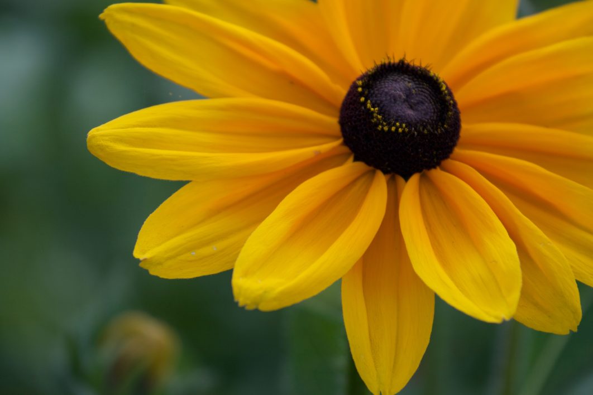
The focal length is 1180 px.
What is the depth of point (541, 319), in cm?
14.4
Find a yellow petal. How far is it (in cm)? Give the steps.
Pixel: (213, 139)
Opposite edges: (89, 144), (338, 132)
Size in pixels = sqrt((338 - 89)^2 + (144 - 132)^2) = 249 px
Real size: about 3.2 cm
Distance = focal length * real size / size in pixels = 1180 * 3.2 / 249 = 15.2 cm
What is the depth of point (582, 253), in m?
0.149
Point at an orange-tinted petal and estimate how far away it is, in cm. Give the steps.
Pixel: (219, 56)
Opposite edges: (101, 17), (342, 97)
Size in pixels = sqrt((342 - 101)^2 + (97 - 17)^2) = 254 px
Real size: about 3.4 cm
Distance = focal length * real size / size in pixels = 1180 * 3.4 / 254 = 15.8 cm
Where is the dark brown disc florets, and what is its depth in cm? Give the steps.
Pixel: (400, 118)
Opposite edges: (343, 102), (458, 136)
Size in pixels = sqrt((458 - 343)^2 + (136 - 102)^2) = 120 px
Real size: about 1.6 cm
Distance = focal length * real size / size in pixels = 1180 * 1.6 / 120 = 15.7 cm
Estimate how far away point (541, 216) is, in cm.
15.4
